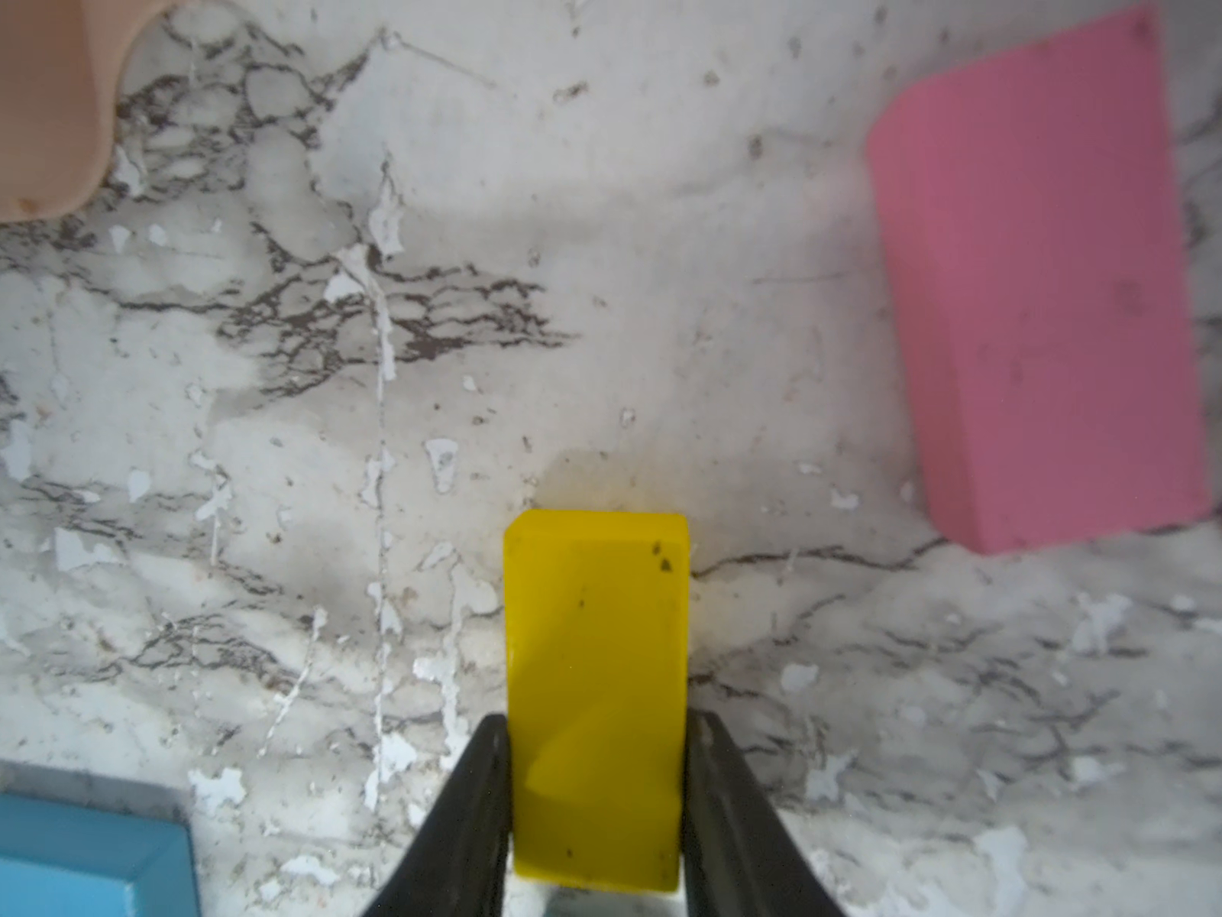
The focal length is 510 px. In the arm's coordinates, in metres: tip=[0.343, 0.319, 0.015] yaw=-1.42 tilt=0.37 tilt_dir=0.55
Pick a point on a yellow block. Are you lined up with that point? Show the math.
Yellow block: pixel (596, 636)
Going straight down, the gripper lands at: (589, 749)
Error right in the image ≈ 0.003 m
Error up in the image ≈ 0.026 m
Image right, in the arm's axes = (cos(yaw), sin(yaw)) = (cos(-1.42), sin(-1.42)) = (0.150, -0.989)
Image up, in the arm's axes = (-sin(yaw), cos(yaw)) = (0.989, 0.150)
Move = error right × image right + error up × image up = 0.003 × (0.150, -0.989) + 0.026 × (0.989, 0.150) = (0.026, 0.001) m
New position = tip + move = (0.343, 0.319) + (0.026, 0.001) = (0.369, 0.320) m
Distance to move = √(0.026² + 0.001²) = 0.026 m
Lined up (within 0.02 m)? 0.026 ≥ 0.02, so no
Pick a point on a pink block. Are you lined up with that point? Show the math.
Pink block: pixel (1039, 294)
Going straight down, the gripper lands at: (589, 749)
Error right in the image ≈ 0.062 m
Error up in the image ≈ 0.074 m
Image right, in the arm's axes = (cos(yaw), sin(yaw)) = (cos(-1.42), sin(-1.42)) = (0.150, -0.989)
Image up, in the arm's axes = (-sin(yaw), cos(yaw)) = (0.989, 0.150)
Move = error right × image right + error up × image up = 0.062 × (0.150, -0.989) + 0.074 × (0.989, 0.150) = (0.082, -0.050) m
New position = tip + move = (0.343, 0.319) + (0.082, -0.050) = (0.425, 0.269) m
Distance to move = √(0.082² + (-0.050)²) = 0.096 m
Lined up (within 0.02 m)? 0.096 ≥ 0.02, so no
